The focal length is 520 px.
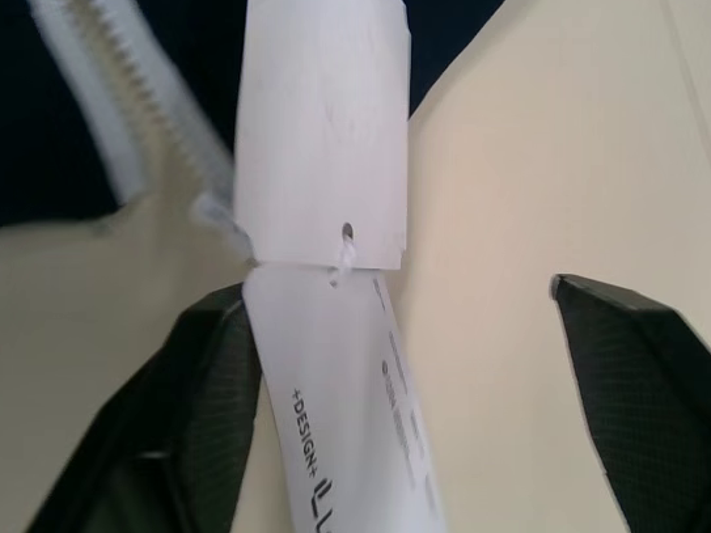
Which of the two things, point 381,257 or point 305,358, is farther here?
point 381,257

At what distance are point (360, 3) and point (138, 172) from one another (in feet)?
0.220

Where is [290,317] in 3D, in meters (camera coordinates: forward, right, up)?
(0.087, -0.011, -0.008)

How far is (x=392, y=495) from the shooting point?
0.119 meters

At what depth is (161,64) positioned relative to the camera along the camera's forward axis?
0.121 metres

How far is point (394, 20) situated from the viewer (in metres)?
0.143

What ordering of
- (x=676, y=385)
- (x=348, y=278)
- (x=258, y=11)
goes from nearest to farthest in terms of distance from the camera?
(x=676, y=385) < (x=258, y=11) < (x=348, y=278)

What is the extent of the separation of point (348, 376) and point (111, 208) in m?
0.067

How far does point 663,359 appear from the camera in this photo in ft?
0.213

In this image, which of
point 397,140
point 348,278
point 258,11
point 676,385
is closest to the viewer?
point 676,385

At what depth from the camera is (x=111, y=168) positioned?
0.119m

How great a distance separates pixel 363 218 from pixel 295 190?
29mm

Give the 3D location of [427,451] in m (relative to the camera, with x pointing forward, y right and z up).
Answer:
(0.139, 0.019, -0.049)

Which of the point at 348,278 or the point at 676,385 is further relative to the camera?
the point at 348,278

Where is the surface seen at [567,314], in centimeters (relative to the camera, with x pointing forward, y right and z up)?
(9.6, 4.0, -0.9)

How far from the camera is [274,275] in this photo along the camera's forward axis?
8.4cm

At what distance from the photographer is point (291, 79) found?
91 mm

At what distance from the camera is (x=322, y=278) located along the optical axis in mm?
98

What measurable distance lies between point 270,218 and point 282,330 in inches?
0.72

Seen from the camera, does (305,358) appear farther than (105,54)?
No

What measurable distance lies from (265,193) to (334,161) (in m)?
0.026

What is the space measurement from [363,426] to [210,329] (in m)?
0.050

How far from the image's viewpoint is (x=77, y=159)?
115 mm
